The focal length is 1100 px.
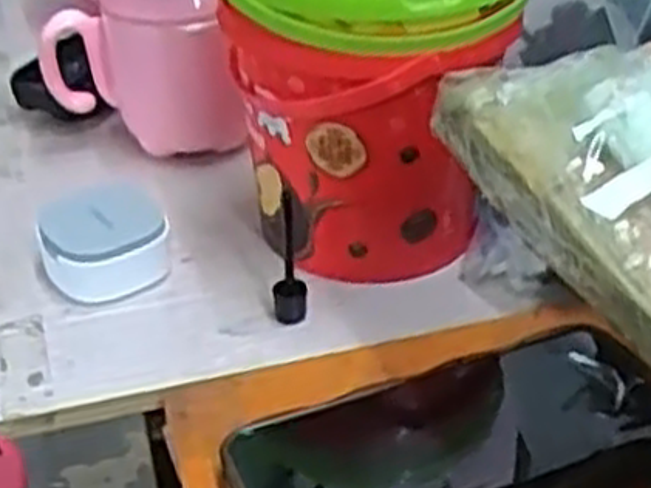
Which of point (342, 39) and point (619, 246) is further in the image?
point (342, 39)

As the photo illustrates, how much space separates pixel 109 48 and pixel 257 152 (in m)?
0.135

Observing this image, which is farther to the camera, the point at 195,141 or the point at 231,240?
the point at 195,141

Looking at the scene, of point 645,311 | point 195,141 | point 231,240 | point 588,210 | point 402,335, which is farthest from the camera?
point 195,141

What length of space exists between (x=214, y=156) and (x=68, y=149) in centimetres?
8.1

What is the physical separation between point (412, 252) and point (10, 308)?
179 millimetres

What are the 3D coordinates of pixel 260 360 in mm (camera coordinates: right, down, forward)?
(-27, 49, 471)

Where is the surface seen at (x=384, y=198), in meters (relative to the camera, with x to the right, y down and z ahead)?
(0.026, -0.020, 0.479)

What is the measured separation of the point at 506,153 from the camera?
1.122ft

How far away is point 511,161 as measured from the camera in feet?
1.118

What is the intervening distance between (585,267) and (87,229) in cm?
26.4

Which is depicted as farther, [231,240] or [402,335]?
[231,240]

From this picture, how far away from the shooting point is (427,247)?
0.506 metres

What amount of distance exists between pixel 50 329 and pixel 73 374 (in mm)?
39

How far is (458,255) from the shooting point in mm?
514

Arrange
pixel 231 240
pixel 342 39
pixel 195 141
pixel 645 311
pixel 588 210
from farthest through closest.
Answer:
pixel 195 141 → pixel 231 240 → pixel 342 39 → pixel 588 210 → pixel 645 311

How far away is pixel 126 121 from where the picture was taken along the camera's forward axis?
622mm

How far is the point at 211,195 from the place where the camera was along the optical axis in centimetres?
58.7

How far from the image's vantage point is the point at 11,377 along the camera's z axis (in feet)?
1.528

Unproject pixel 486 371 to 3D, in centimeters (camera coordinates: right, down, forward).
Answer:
(8.2, 6.5, 56.0)

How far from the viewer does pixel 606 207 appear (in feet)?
0.995

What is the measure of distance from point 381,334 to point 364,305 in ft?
0.076

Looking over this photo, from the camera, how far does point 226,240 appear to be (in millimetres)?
541
